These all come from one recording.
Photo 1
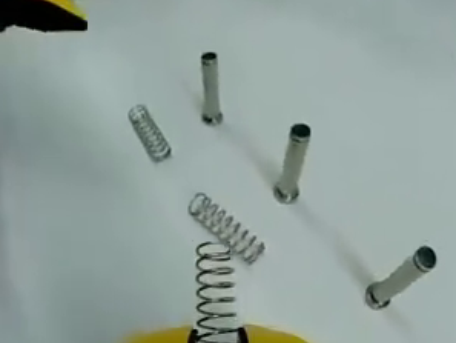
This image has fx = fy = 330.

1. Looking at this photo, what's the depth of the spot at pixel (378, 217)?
0.201 m
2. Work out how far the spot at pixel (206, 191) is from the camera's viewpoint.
0.214 m
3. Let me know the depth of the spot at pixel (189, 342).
0.092 m
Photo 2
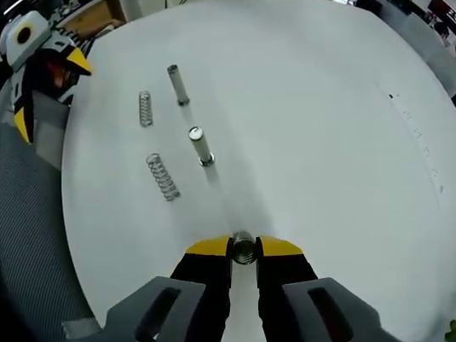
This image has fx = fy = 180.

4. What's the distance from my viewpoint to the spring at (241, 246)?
0.113 m
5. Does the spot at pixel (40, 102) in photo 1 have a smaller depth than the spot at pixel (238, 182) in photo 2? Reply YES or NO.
NO
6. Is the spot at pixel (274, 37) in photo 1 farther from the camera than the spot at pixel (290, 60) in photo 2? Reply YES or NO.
YES
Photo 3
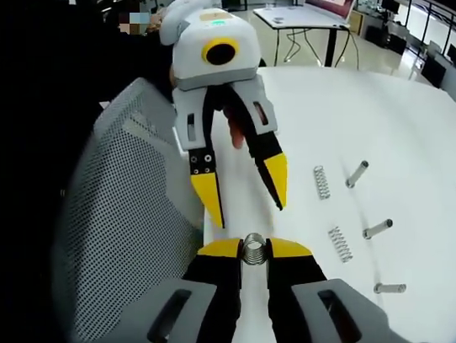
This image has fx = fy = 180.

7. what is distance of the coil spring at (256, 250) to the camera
0.117 m
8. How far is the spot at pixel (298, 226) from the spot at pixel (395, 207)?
0.178 m
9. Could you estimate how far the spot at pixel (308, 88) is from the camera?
0.372 m
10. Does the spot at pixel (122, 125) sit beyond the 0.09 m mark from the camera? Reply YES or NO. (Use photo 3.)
YES
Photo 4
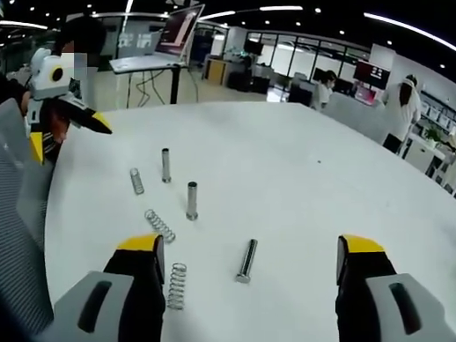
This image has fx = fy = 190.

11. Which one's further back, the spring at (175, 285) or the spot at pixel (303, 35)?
the spot at pixel (303, 35)
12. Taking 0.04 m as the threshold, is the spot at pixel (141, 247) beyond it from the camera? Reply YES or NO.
YES
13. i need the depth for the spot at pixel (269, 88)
4.836 m
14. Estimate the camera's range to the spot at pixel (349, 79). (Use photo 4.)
3.559 m
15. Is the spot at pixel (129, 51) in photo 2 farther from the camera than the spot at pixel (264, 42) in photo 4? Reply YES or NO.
NO
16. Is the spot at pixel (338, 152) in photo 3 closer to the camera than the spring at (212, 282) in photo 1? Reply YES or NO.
NO
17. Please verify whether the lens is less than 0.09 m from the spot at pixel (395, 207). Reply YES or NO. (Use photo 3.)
NO
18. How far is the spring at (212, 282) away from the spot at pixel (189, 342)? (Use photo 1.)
0.083 m
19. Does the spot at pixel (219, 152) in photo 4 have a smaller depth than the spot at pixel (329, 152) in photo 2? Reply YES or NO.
NO
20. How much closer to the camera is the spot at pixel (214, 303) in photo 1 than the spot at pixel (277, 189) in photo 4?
0.161 m
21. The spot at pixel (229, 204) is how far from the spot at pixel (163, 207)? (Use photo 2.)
0.068 m
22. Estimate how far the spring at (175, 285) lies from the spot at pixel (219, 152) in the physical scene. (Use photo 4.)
0.296 m
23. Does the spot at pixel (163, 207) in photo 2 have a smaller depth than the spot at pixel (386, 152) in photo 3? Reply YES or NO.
YES
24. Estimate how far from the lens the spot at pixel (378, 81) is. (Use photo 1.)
0.298 m
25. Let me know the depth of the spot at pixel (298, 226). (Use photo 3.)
0.218 m
